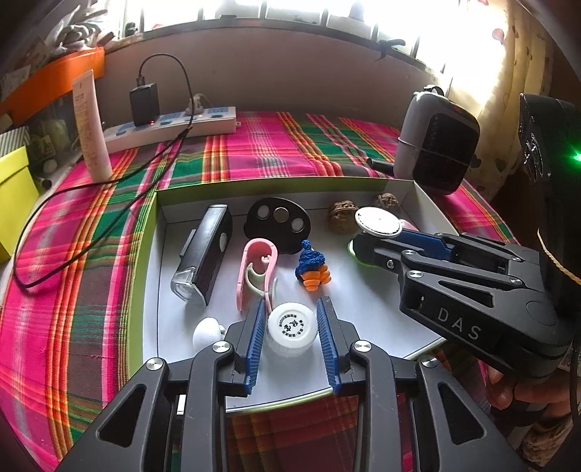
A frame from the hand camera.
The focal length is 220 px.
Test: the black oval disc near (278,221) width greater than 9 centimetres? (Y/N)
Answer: N
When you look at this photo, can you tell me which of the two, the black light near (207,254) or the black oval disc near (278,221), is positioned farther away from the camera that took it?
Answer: the black oval disc
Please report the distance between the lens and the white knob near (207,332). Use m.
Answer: around 0.096 metres
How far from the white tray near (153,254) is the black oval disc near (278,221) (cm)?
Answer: around 8.8 centimetres
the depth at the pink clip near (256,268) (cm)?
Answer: around 13.6 centimetres
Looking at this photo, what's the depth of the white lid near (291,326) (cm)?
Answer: around 10.9 centimetres
